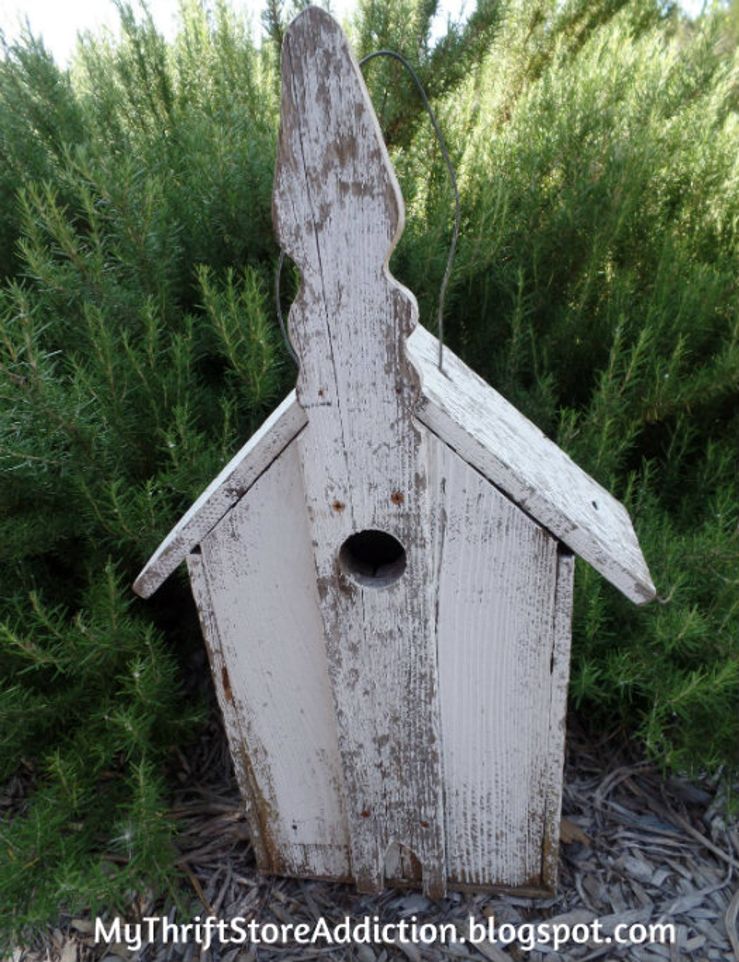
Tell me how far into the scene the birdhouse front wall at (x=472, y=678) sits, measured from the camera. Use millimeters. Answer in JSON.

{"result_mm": 796}

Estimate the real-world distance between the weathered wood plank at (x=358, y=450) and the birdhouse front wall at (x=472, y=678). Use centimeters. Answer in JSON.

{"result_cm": 21.3}

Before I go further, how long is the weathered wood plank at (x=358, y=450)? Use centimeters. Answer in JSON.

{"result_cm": 55.8}

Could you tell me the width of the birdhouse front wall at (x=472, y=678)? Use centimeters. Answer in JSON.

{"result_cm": 30.3}

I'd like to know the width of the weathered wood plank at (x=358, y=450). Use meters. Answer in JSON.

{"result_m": 0.076}

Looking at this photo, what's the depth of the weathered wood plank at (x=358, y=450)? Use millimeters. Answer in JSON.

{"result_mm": 689}

